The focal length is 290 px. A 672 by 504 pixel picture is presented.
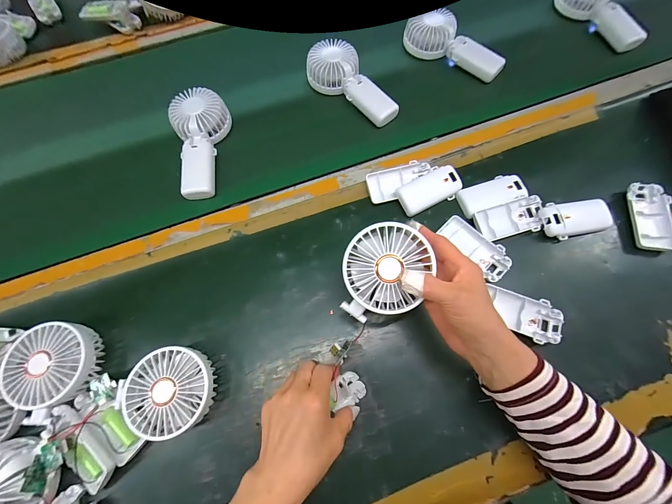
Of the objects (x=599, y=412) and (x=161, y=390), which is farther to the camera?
(x=161, y=390)

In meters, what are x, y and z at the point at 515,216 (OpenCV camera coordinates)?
(0.254, -0.050, 0.410)

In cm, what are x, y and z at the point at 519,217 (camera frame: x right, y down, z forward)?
(25.7, -4.9, 40.7)

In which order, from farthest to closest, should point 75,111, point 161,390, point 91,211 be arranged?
point 75,111, point 91,211, point 161,390

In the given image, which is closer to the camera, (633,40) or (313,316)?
(313,316)

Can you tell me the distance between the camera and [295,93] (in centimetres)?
51.2

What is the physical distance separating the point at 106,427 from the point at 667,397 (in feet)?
2.042

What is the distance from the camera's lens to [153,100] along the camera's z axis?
1.970ft

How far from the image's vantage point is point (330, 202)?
0.413 metres

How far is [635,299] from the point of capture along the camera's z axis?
1.174ft

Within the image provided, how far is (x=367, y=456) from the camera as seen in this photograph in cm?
30.9

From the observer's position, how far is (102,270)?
39.3cm

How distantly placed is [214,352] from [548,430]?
34.5 cm

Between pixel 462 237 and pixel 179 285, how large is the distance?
0.379 m

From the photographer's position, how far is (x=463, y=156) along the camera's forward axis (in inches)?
17.21

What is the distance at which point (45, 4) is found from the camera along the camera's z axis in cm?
62.3

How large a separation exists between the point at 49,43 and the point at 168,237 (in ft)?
2.014

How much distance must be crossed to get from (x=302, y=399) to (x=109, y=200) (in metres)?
0.477

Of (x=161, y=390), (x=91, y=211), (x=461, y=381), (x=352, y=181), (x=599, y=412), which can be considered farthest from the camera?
(x=91, y=211)

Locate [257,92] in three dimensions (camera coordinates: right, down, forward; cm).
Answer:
(-14.0, -28.4, 51.7)

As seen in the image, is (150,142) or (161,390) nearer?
(161,390)

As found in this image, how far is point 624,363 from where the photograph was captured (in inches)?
13.18

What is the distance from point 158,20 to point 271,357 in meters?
0.709
